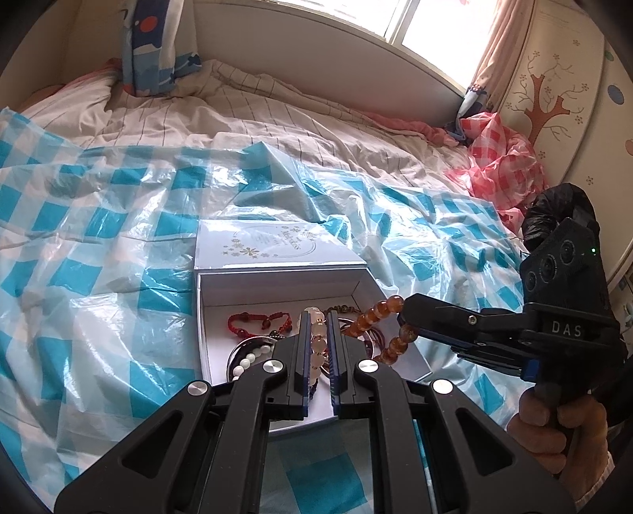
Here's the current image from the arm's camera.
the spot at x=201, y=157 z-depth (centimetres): 38.1
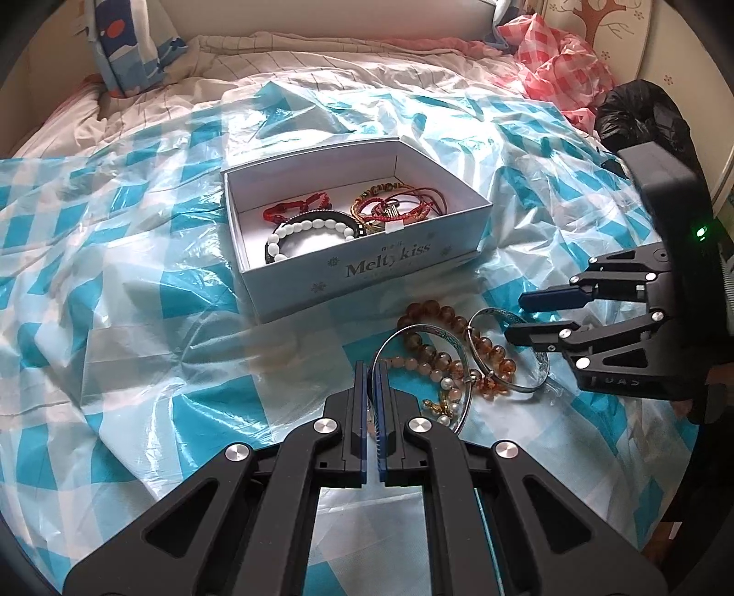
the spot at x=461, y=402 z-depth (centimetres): 15.5
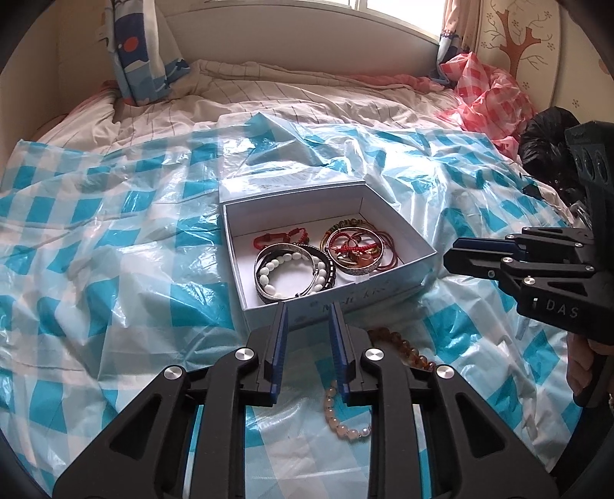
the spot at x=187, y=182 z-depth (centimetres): 34.6
